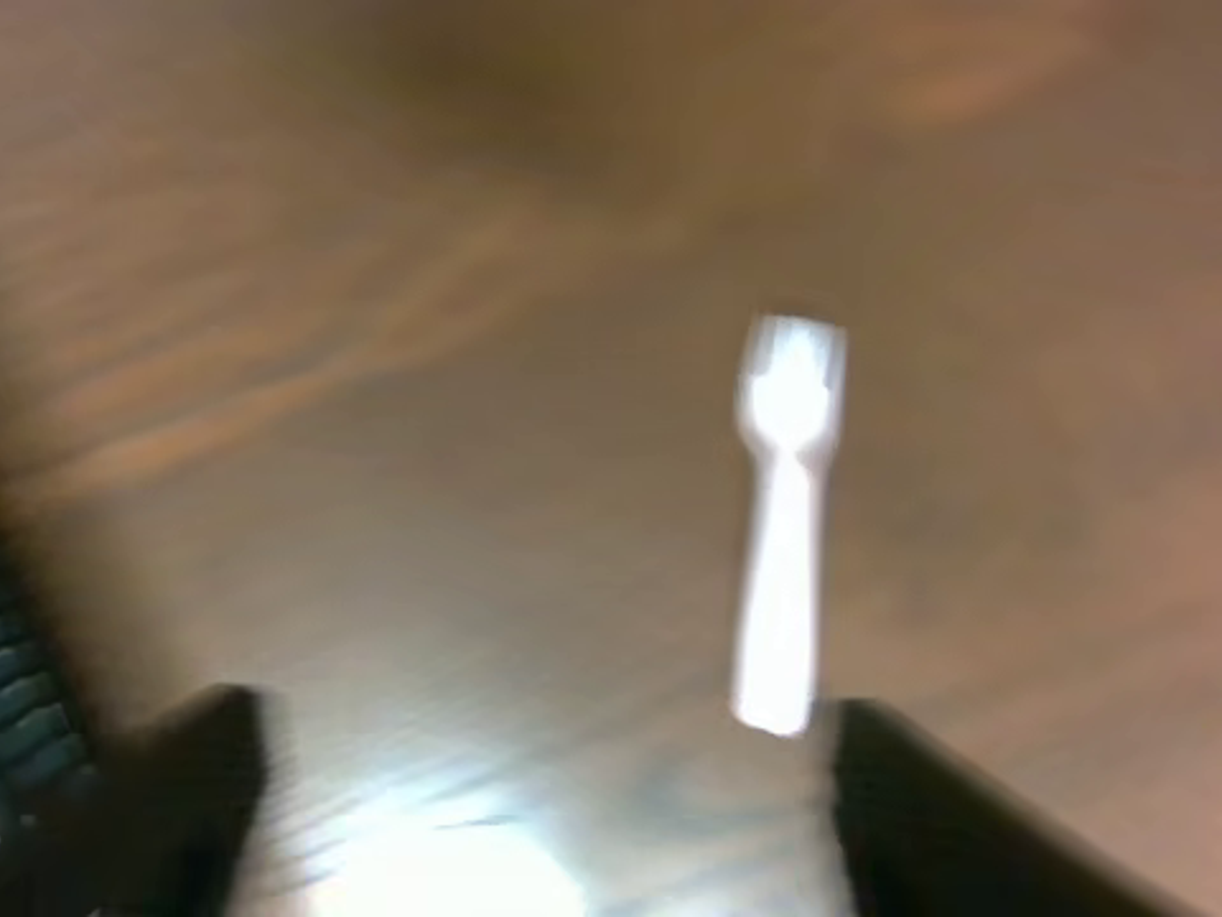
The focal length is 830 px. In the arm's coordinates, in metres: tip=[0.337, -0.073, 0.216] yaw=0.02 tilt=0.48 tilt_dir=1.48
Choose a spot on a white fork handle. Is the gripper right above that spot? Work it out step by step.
White fork handle: pixel (772, 689)
Where the gripper would land: (512, 570)
Gap right in the image: about 0.103 m
Gap up in the image: about -0.048 m
Image right, in the arm's axes = (cos(yaw), sin(yaw)) = (cos(0.02), sin(0.02)) = (1.000, 0.020)
Image up, in the arm's axes = (-sin(yaw), cos(yaw)) = (-0.020, 1.000)
Move = gap right * image right + gap up * image up = 0.103 * (1.000, 0.020) + (-0.048) * (-0.020, 1.000) = (0.104, -0.046) m
New position = tip + move = (0.337, -0.073) + (0.104, -0.046) = (0.441, -0.119) m
Distance to move = sqrt(0.104^2 + (-0.046)^2) = 0.114 m
Lined up (within 0.02 m)? 0.114 >= 0.02, so no
